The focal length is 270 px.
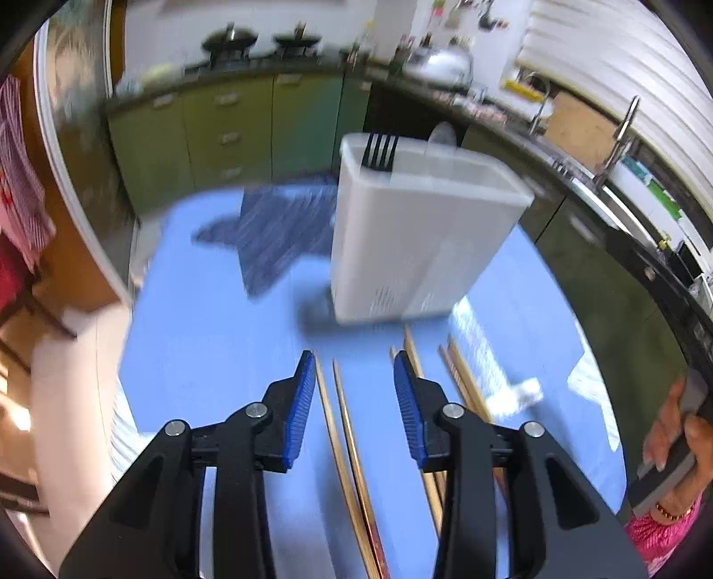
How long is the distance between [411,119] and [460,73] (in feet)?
1.737

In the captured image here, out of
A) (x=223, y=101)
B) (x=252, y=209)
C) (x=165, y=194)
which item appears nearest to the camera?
(x=252, y=209)

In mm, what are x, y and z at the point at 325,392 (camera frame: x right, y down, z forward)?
(-24, 84, 219)

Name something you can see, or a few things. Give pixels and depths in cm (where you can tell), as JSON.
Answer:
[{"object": "clear spoon", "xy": [441, 134]}, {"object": "white bin", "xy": [415, 241], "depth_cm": 18.2}, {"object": "black fork", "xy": [379, 152], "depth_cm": 18.4}, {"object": "blue counter", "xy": [200, 356], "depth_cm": 21.8}]

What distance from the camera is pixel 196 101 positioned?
907 millimetres

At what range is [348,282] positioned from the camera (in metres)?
0.212

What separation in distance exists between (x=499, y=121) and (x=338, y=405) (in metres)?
1.074

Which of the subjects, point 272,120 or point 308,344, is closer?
point 308,344

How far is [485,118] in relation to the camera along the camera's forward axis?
0.725m

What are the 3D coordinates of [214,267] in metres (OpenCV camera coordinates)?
(-0.158, -0.028, 0.282)

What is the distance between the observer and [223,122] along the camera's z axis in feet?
3.538

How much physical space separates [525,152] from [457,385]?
2.368 ft

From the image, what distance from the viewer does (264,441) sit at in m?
0.067

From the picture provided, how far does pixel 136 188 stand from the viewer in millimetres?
1055

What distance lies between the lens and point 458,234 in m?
0.183

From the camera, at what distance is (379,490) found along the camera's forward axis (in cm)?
17.3

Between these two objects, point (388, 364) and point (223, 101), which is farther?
point (223, 101)

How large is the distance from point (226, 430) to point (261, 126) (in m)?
1.546
